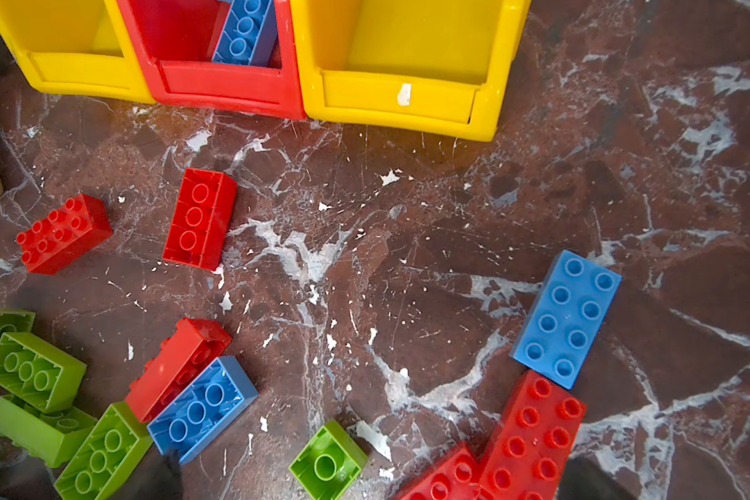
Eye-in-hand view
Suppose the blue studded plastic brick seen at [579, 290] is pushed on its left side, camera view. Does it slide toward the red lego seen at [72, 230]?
No.

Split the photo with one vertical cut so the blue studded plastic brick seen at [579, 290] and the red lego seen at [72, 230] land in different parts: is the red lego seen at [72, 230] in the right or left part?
Left.

